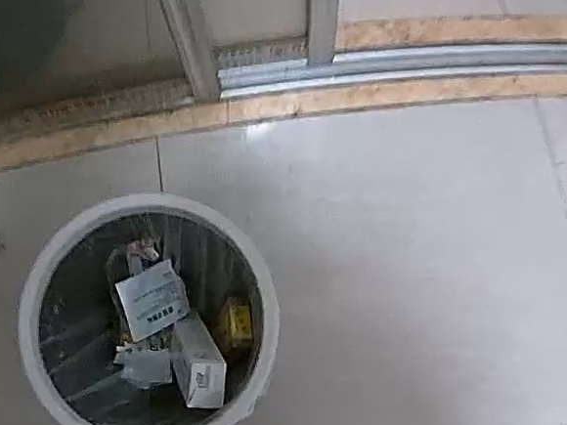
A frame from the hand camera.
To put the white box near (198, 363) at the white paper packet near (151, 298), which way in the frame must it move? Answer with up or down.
Up.
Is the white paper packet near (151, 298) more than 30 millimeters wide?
Yes.
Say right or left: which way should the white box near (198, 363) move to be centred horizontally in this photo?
Right.
